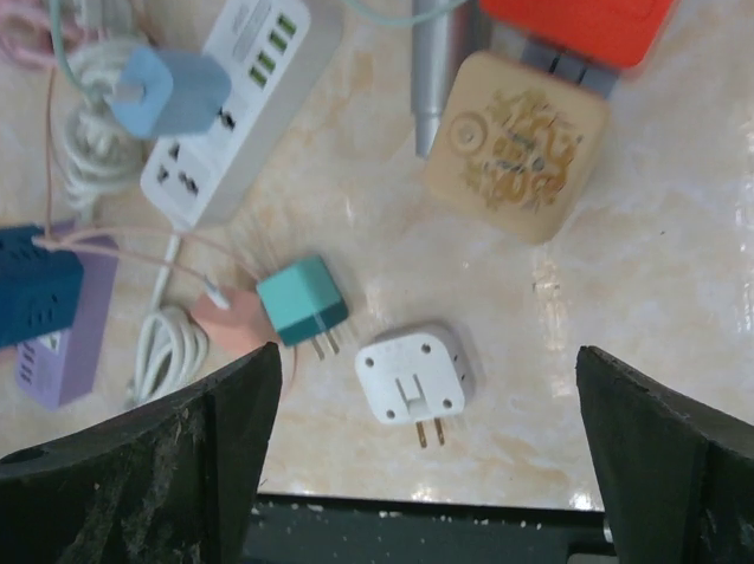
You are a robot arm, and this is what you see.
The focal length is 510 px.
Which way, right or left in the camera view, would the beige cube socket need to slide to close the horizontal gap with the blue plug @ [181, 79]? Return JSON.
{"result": "left"}

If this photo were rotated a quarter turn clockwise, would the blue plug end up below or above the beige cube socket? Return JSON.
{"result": "above"}

